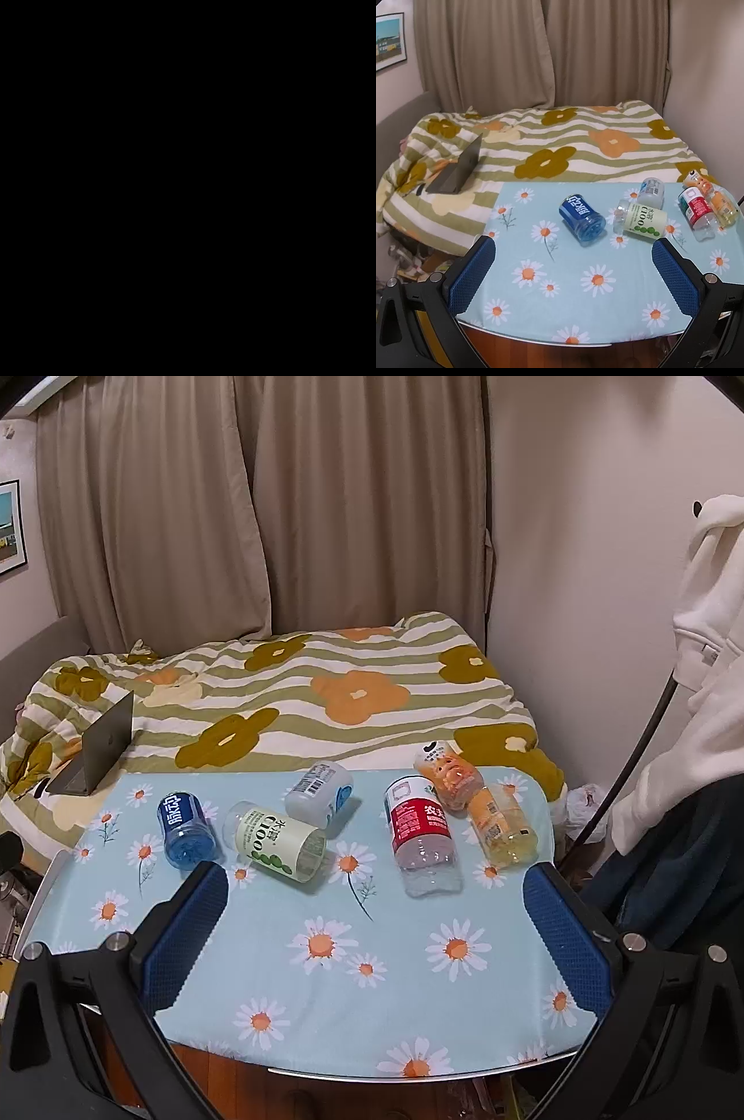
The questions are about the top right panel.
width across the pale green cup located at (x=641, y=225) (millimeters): 61
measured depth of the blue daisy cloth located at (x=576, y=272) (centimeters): 32.8
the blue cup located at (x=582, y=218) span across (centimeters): 6.4
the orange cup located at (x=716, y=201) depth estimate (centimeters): 38.3
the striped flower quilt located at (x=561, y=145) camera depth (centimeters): 96.3
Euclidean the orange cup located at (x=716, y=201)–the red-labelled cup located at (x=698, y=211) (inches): 3.8
